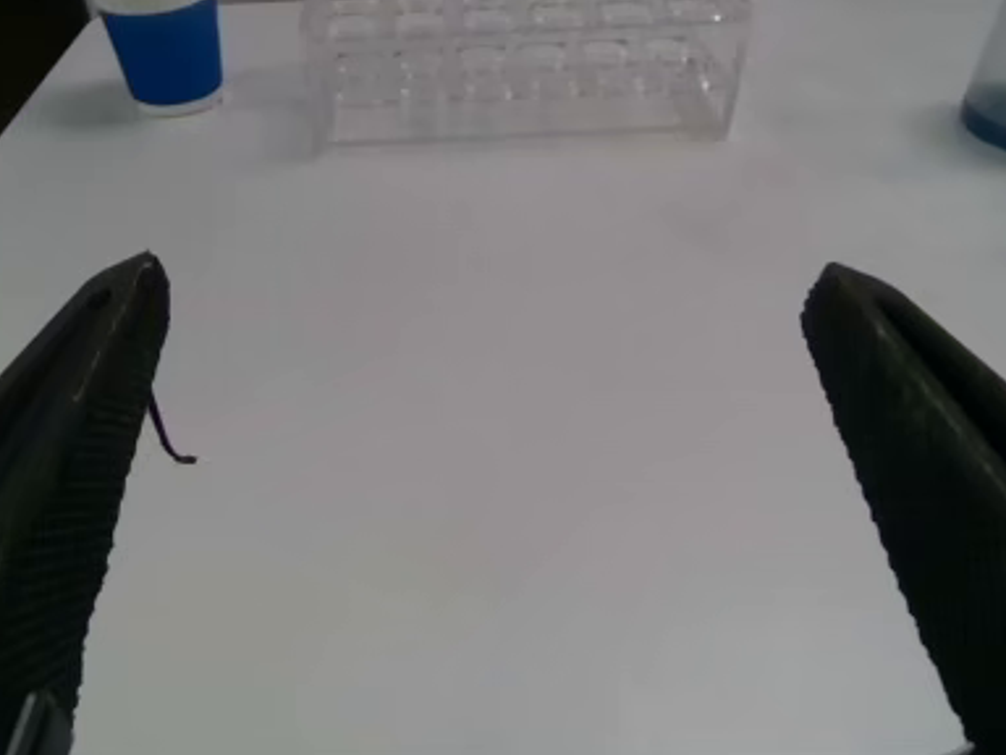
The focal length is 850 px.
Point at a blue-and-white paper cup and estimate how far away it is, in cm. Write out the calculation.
Location: (155, 3)
Edge pixels: (104, 28), (217, 20)
Size in the image = √((217 − 104)² + (28 − 20)²) = 113 px
True size ≈ 6.5 cm
Distance from the camera = focal length × true size / size in the image = 850 × 6.5 / 113 = 48.9 cm
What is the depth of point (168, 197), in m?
0.461
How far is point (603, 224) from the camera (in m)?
0.423
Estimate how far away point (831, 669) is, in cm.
24.9
